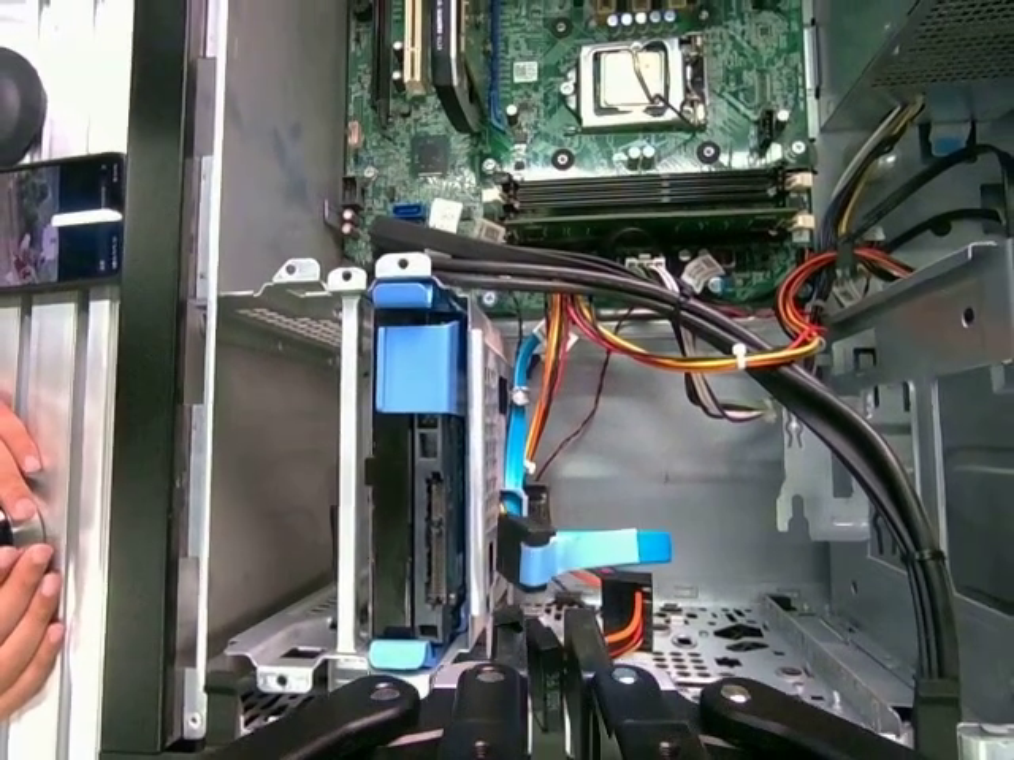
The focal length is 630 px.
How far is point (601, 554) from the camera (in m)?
0.14
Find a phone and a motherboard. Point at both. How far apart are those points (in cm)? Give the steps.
Phone: at (60, 206), depth ≈ 37.1 cm
Motherboard: at (607, 127), depth ≈ 32.4 cm
Gap across the image ≈ 32.0 cm
Depth gap = 37.1 - 32.4 = 4.7 cm
Distance = √(gap across the image² + depth gap²) = √(32.0² + 4.7²) = 32.3 cm
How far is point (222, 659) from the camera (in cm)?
18.1
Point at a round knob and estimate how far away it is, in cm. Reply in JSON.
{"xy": [26, 110], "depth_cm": 38.8}
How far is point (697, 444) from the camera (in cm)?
32.4
